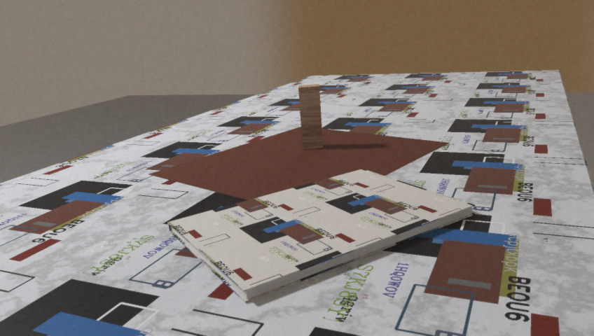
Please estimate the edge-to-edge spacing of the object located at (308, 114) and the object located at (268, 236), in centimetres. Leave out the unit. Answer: 14.6
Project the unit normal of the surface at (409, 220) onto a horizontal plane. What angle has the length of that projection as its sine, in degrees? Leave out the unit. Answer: 0
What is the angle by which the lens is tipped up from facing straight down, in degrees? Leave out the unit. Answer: 73
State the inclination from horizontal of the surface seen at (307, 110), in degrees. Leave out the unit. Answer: 90
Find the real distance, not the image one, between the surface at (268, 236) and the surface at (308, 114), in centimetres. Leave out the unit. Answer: 32.0
